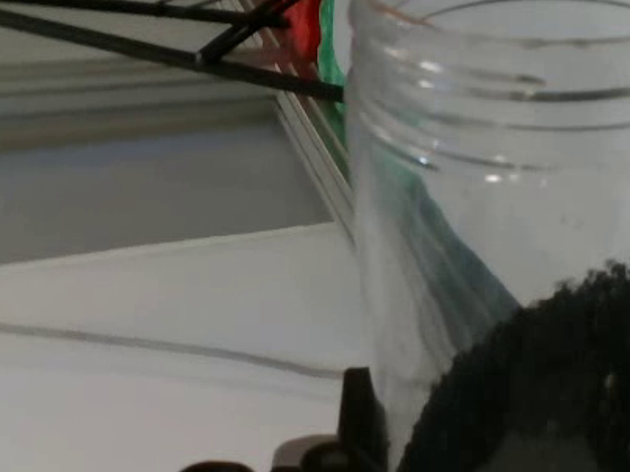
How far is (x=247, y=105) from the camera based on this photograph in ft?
4.079

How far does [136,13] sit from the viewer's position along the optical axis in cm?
108.9

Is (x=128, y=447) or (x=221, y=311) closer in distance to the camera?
(x=128, y=447)

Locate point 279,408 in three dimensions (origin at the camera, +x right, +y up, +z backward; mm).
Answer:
(-31, -147, -802)

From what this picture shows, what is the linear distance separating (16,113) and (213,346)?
1.522 ft

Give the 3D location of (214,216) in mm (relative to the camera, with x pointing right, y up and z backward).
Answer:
(-111, 22, -1048)

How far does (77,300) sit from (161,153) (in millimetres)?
293

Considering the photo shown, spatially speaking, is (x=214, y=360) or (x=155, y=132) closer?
(x=214, y=360)

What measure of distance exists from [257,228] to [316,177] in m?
0.102

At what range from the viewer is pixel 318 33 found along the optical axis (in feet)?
3.773

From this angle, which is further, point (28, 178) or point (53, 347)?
point (28, 178)

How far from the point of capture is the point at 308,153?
1.112 meters

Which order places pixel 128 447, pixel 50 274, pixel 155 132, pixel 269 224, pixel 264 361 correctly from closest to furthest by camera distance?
pixel 128 447 → pixel 264 361 → pixel 50 274 → pixel 269 224 → pixel 155 132

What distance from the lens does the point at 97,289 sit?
93.1 cm

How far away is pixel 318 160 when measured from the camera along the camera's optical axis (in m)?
1.082

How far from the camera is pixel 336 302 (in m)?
0.920

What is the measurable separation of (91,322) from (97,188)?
241 millimetres

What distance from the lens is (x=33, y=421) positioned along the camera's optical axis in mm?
787

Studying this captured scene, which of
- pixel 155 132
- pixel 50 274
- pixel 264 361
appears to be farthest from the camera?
pixel 155 132

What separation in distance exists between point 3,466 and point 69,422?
62 millimetres

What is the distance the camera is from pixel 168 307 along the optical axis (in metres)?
0.911

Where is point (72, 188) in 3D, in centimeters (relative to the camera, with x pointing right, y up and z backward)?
(-27.4, 5.4, -108.1)

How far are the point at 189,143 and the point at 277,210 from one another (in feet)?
0.611
